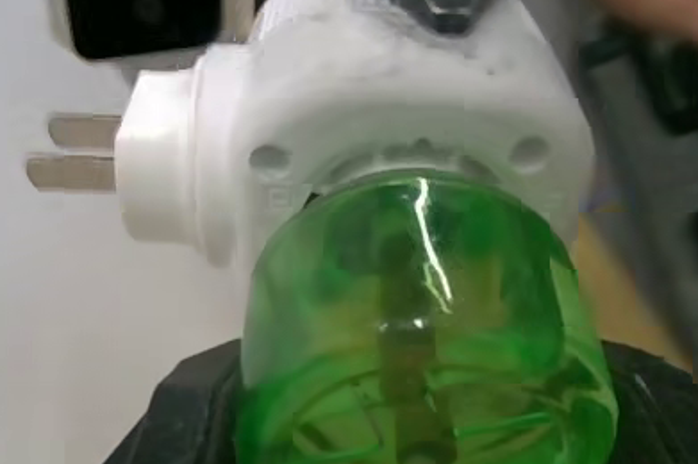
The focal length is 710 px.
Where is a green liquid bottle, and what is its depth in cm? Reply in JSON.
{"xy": [427, 406], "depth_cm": 7.1}
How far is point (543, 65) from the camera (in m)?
0.09
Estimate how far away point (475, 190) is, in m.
0.08
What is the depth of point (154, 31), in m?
0.17
